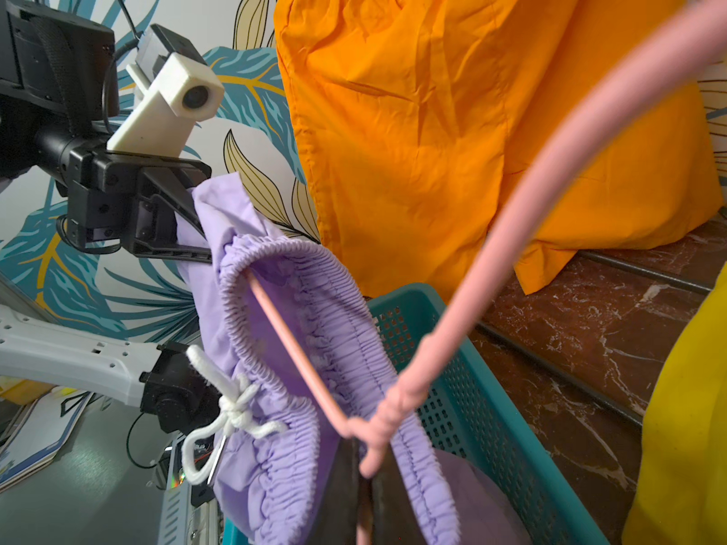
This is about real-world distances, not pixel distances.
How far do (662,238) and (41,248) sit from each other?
1002 mm

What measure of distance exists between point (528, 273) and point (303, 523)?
43.9 centimetres

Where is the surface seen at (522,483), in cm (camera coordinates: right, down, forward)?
(12.4, 15.3, 24.0)

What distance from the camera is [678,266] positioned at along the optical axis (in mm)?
398

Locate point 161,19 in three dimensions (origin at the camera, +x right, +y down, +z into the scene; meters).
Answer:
(-0.338, -0.396, 0.505)

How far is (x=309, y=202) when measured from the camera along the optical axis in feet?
2.39

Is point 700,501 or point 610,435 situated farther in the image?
point 610,435

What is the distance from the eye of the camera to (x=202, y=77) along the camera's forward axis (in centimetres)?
20.6

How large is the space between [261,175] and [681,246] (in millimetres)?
718

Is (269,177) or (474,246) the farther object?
(269,177)

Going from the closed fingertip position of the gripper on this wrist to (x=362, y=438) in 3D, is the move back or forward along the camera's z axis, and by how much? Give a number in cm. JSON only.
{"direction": "back", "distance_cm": 1.7}

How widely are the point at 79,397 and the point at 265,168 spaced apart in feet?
2.12

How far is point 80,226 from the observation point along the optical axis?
210 millimetres

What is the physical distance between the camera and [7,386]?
755mm

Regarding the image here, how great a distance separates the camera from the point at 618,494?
26.7cm

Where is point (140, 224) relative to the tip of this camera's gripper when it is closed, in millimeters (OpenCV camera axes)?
(-165, -82, 128)

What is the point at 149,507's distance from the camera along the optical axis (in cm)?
42.9

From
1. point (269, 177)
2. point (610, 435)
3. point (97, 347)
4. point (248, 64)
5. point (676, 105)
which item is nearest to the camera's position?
point (610, 435)

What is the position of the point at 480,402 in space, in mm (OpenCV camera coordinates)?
(110, 114, 291)

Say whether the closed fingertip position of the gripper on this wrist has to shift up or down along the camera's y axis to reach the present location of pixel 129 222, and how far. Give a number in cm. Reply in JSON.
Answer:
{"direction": "up", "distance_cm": 8.4}

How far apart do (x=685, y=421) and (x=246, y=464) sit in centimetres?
33.3

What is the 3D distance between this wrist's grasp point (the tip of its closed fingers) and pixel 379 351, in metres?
0.06

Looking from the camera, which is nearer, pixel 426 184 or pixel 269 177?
pixel 426 184

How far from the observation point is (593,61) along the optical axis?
0.34 meters

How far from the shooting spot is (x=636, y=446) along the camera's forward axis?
0.939 ft

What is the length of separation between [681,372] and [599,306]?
14.8 cm

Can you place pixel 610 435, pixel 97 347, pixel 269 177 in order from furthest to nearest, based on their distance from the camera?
1. pixel 269 177
2. pixel 97 347
3. pixel 610 435
